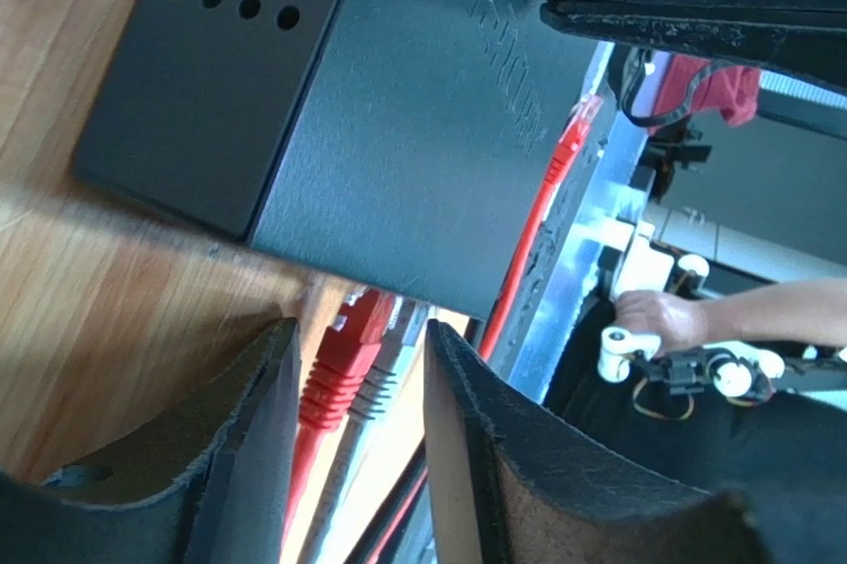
Q1. side-to-side offset of the network switch @ (394, 93) from fingertips
Answer in cm.
A1. 0.5 centimetres right

